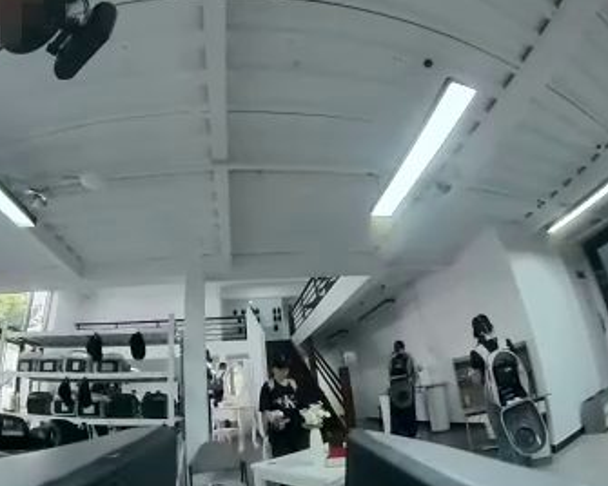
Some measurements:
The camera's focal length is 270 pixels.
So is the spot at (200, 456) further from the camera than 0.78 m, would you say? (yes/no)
yes
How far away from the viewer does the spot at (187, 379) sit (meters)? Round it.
2.4 m
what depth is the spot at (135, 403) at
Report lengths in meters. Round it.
2.0 m
